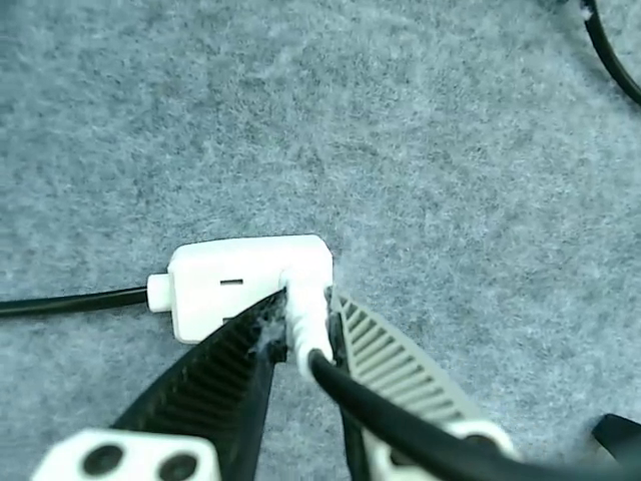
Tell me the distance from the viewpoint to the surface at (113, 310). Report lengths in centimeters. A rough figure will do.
Close to 15 centimeters.
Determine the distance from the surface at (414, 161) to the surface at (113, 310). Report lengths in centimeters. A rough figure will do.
Around 11 centimeters.
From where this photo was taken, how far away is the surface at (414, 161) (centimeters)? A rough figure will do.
Roughly 16 centimeters.
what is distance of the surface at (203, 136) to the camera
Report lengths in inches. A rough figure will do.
6 inches from the camera.
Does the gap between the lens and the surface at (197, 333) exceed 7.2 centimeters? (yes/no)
yes
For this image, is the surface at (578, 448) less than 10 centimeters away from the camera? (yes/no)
no
